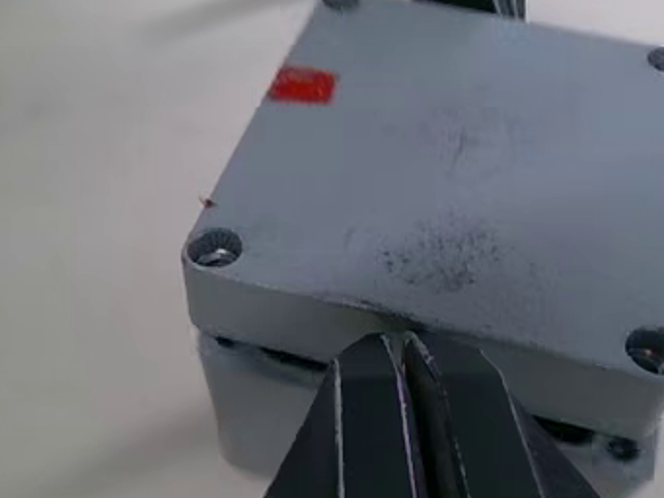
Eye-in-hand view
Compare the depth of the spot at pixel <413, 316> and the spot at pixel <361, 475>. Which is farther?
Between the spot at pixel <413, 316> and the spot at pixel <361, 475>, the more distant from the lens is the spot at pixel <413, 316>.
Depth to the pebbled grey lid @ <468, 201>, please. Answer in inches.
The z-distance from the camera to the pebbled grey lid @ <468, 201> is 4.3 in.
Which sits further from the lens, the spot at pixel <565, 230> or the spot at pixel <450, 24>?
Between the spot at pixel <450, 24> and the spot at pixel <565, 230>, the object deeper in the scene is the spot at pixel <450, 24>.
